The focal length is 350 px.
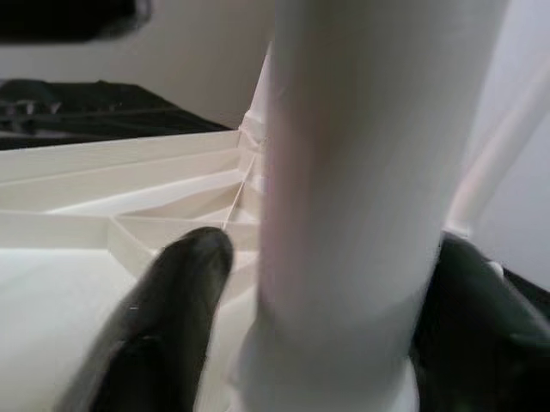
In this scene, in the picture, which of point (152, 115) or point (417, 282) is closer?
point (417, 282)

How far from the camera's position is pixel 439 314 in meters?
0.065

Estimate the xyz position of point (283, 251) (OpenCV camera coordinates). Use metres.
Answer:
(0.001, 0.009, 0.065)

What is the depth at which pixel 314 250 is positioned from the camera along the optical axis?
6.1 centimetres

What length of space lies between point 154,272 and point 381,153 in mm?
49

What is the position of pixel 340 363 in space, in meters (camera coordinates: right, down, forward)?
(0.013, 0.032, 0.069)

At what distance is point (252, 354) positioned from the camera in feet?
0.258

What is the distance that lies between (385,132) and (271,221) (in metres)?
0.026

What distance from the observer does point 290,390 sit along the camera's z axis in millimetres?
73

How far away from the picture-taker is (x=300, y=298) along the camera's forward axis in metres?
0.065

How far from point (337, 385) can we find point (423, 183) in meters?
0.044

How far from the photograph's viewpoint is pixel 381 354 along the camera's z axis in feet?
0.228

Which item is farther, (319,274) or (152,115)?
(152,115)

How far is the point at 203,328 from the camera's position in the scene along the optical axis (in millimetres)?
72

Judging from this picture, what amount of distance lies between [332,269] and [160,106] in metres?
0.911

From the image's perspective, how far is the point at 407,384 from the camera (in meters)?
0.076

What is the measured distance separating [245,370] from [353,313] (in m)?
0.032

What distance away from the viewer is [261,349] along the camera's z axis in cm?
7.6

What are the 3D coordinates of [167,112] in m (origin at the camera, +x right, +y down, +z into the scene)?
(-0.265, -0.214, 0.847)

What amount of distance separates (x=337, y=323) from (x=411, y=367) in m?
0.025
